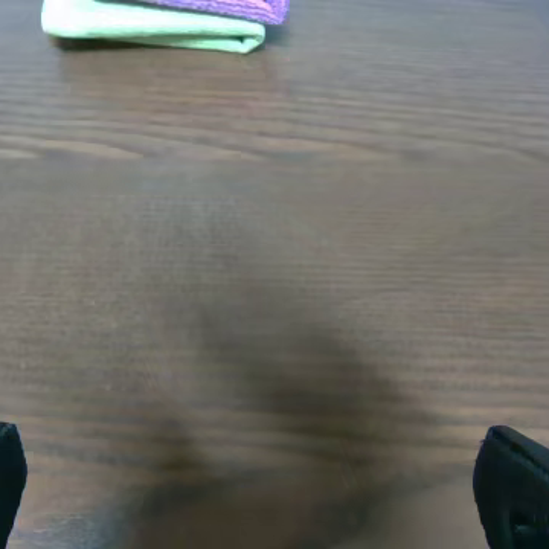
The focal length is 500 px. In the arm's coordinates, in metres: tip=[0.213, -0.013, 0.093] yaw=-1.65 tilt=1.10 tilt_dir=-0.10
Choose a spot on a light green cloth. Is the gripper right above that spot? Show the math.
Light green cloth: pixel (235, 31)
Going straight down, the gripper lands at: (227, 540)
Gap right in the image ≈ -0.002 m
Gap up in the image ≈ 0.319 m
Image right, in the arm's axes = (cos(yaw), sin(yaw)) = (cos(-1.65), sin(-1.65)) = (-0.079, -0.997)
Image up, in the arm's axes = (-sin(yaw), cos(yaw)) = (0.997, -0.079)
Move = gap right × image right + gap up × image up = -0.002 × (-0.079, -0.997) + 0.319 × (0.997, -0.079) = (0.318, -0.023) m
Target = tip + move = (0.213, -0.013) + (0.318, -0.023) = (0.531, -0.036) m
Length of the move = √(0.318² + (-0.023)²) = 0.319 m
Lined up (within 0.02 m)? 0.319 ≥ 0.02, so no
